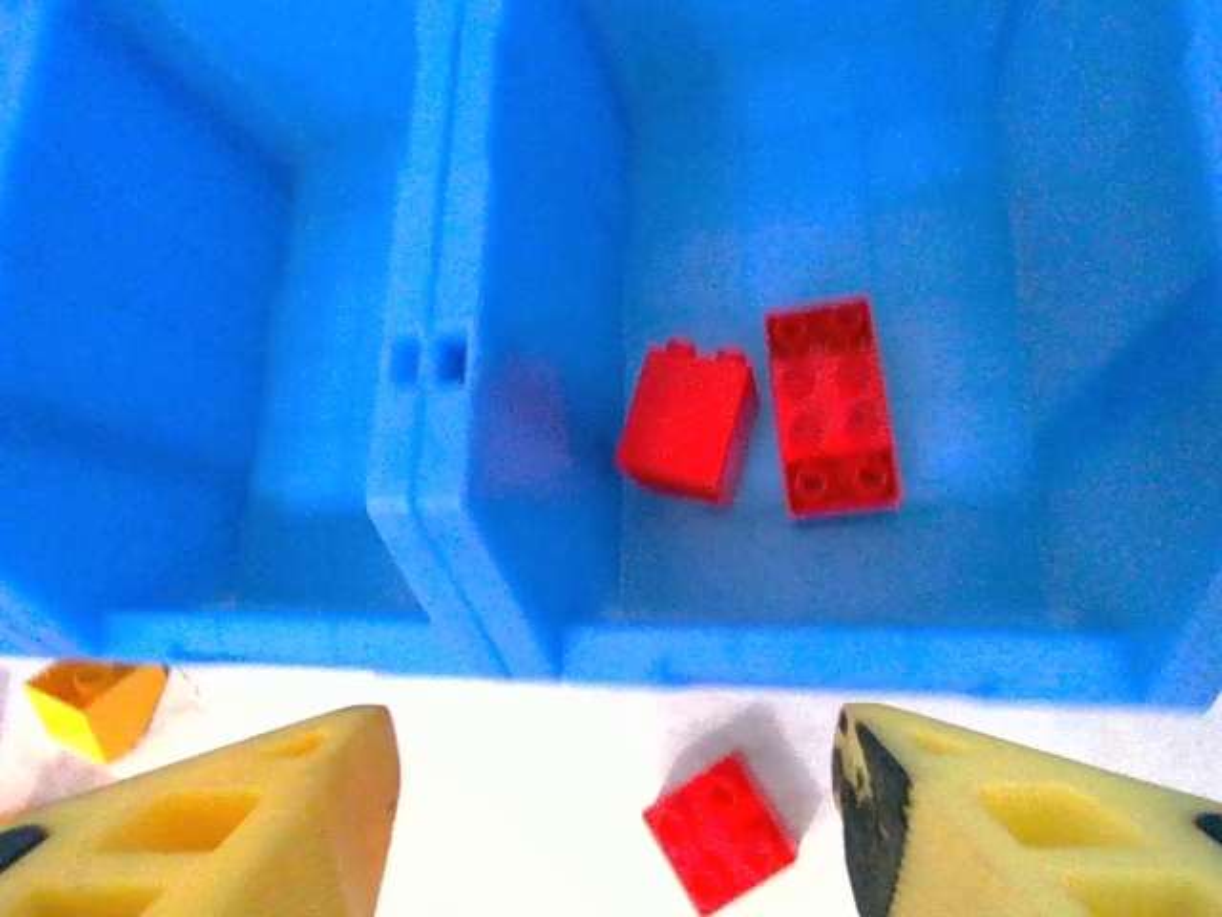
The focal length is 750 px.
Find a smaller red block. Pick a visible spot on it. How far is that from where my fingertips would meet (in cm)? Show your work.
Where the fingertips would meet: at (614, 744), depth: about 9.3 cm
Smaller red block: at (690, 421), depth: about 22.0 cm
Ahead = object depth - fingertip depth = 22.0 - 9.3 = 12.7 cm
Right of the fingertips: about 2.4 cm
Down from the fingertips: about -4.7 cm
Total distance = sqrt(ahead^2 + right^2 + down^2) = sqrt(12.7^2 + 2.4^2 + (-4.7)^2) = 13.8 cm
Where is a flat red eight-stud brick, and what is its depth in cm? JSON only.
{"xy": [833, 405], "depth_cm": 21.9}
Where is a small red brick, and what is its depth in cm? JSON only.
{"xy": [720, 831], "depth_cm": 20.6}
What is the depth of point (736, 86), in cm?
26.9
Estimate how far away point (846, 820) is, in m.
0.090
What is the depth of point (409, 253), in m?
0.161
